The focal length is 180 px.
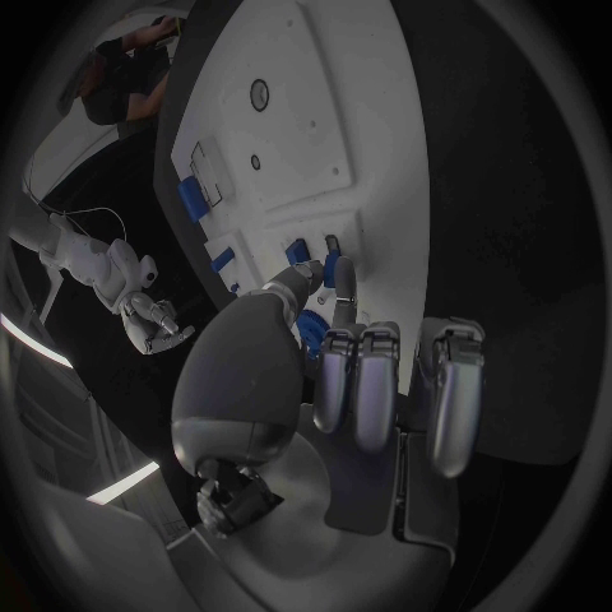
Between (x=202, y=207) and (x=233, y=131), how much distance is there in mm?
155

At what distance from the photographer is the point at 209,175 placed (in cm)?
17.5

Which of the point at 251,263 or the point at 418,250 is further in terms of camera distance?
the point at 251,263

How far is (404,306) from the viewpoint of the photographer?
0.144 metres

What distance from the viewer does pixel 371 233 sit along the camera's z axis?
12.6cm

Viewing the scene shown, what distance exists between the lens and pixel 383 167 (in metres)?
0.093

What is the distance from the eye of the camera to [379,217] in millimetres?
115

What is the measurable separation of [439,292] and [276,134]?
16.7 centimetres

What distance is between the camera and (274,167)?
0.131 meters

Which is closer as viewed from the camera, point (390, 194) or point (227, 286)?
point (390, 194)

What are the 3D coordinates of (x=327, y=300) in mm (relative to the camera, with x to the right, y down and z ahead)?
(22, -7, 210)

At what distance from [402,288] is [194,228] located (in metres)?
0.474

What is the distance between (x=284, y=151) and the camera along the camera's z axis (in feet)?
0.381

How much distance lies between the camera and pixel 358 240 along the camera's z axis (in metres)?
0.127

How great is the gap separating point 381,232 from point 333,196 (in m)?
0.044

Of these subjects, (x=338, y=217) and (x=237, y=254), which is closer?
(x=338, y=217)

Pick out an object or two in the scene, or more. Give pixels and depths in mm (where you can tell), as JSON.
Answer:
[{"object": "white task board", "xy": [319, 129], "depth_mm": 93}, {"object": "small blue peg", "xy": [332, 267]}]

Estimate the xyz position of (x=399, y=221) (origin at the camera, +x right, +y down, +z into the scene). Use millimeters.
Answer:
(64, -48, 107)
